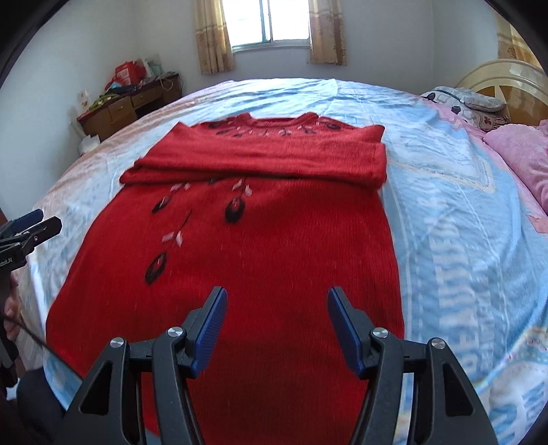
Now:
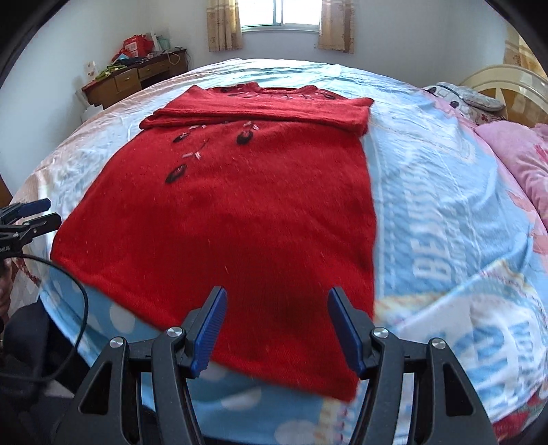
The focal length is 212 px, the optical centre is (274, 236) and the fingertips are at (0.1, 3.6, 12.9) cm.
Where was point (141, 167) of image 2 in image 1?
[119, 249]
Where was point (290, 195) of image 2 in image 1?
[297, 307]
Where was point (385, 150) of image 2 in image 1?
[408, 204]
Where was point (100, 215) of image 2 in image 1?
[85, 306]
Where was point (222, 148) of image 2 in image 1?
[208, 226]
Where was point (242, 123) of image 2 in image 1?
[232, 184]
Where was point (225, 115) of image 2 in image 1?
[211, 170]
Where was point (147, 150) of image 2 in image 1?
[126, 221]
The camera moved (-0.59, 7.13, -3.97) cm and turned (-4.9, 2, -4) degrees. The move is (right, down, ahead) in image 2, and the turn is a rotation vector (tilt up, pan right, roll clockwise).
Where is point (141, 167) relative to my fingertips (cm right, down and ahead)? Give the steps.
Same point in image 1: (119, 249)
Lens distortion: too large to triangulate
Depth by eye ≈ 21.1 cm
Right of the camera ≈ -16.3 cm
Down from the camera ≈ -8.3 cm
Offset = (right, down, depth) - fingertips = (-16.3, -8.3, 21.1) - (0.1, 3.6, 12.9) = (-16.4, -11.9, 8.2) cm
Would the fingertips close on that exact spot? no
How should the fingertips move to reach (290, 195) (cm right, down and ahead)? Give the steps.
Same point in image 1: (297, 307)
Lens distortion: small
Without the rotation = (297, 307) rotated by (4.9, -2, 4) degrees = (285, 288)
Shift in y = 288 - 195 = 93 px
Pixels from centre = 288 - 236 = 52 px
Depth = (focal length * move down - pixels from centre * move ahead) / shift = (212 * 7.13 - 52 * (-3.97)) / 93 = (1511.56 - (-206.44)) / 93 = 1718 / 93 = 18.5 cm
Right of the camera = (x - centre x) * depth / focal length = (290 - 274) * 18.5 / 212 = 1.4 cm
Down from the camera = (y - centre y) * depth / focal length = (195 - 236) * 18.5 / 212 = -3.6 cm
Offset = (right, down, depth) - fingertips = (1.4, -3.6, 18.5) - (0.1, 3.6, 12.9) = (1.3, -7.2, 5.6) cm
Would the fingertips close on that exact spot? no
